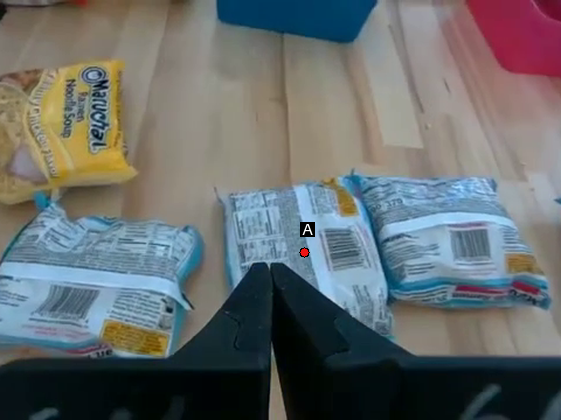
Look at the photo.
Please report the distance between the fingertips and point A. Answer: Roughly 0.148m.
